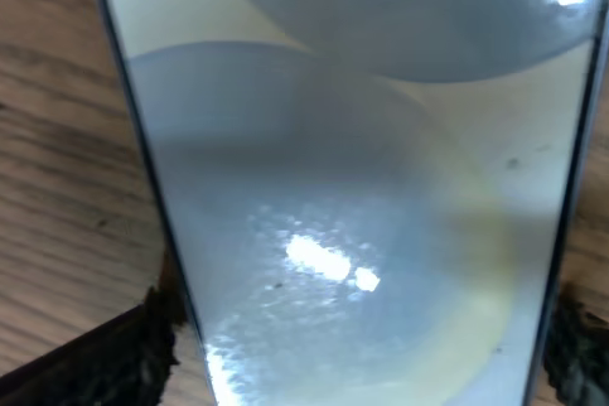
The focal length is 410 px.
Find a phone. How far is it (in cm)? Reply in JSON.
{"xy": [361, 85], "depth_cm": 6.4}
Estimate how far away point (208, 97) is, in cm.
6.6
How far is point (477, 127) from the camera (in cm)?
6.6
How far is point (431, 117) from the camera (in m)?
0.07
